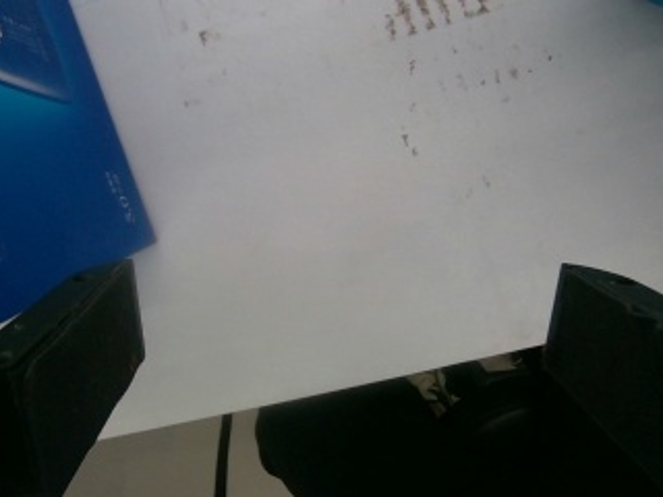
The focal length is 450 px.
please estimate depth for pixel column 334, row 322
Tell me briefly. Measured from the camera, pixel column 334, row 322 is 32.1 centimetres away.
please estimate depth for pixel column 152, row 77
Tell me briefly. Measured from the camera, pixel column 152, row 77 is 28.4 centimetres away.
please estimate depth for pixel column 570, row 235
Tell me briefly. Measured from the camera, pixel column 570, row 235 is 31.1 centimetres away.
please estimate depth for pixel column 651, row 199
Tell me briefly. Measured from the camera, pixel column 651, row 199 is 30.7 centimetres away.
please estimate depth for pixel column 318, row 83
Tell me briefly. Measured from the camera, pixel column 318, row 83 is 28.8 centimetres away.
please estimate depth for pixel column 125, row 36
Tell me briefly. Measured from the camera, pixel column 125, row 36 is 27.8 centimetres away.
